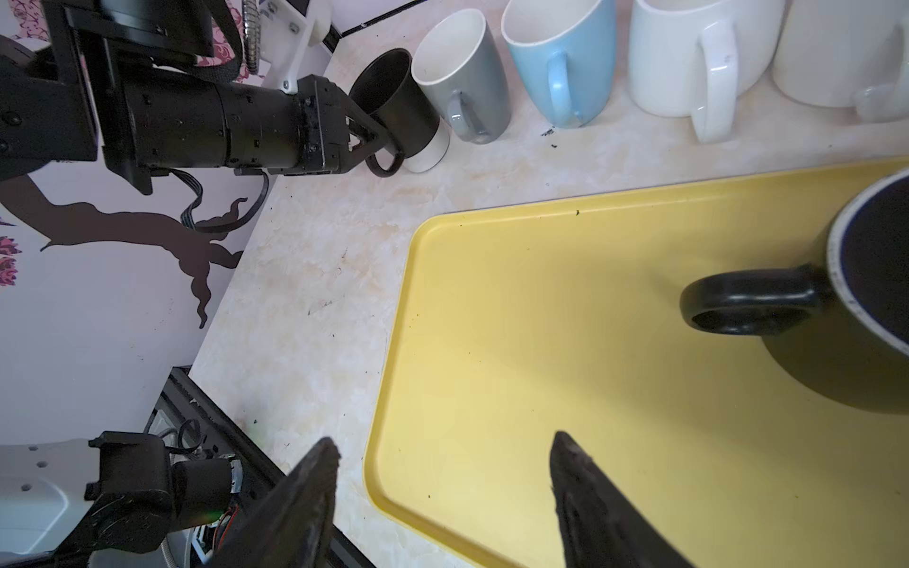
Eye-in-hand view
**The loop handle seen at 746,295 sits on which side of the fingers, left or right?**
Right, I think.

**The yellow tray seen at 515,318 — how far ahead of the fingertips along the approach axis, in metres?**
Estimated 0.175 m.

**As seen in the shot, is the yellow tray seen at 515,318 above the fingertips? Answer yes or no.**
Yes.

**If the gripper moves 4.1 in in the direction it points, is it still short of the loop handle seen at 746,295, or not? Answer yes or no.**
no

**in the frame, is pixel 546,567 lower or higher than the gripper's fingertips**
Pixel 546,567 is lower in the frame.

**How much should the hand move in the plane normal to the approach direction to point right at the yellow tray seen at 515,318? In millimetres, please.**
Move the gripper 63 mm right and 72 mm down.

